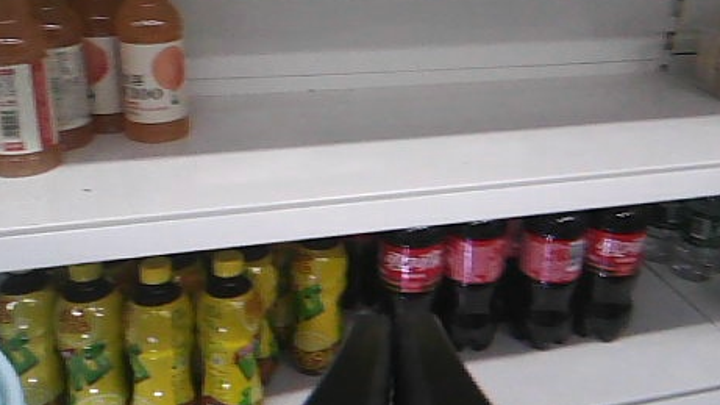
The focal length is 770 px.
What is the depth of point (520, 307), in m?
0.987
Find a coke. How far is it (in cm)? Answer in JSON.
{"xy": [603, 299], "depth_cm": 98.0}
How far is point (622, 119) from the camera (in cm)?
92.4
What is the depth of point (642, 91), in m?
1.030
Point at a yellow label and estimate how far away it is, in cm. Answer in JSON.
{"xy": [231, 322], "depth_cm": 77.4}
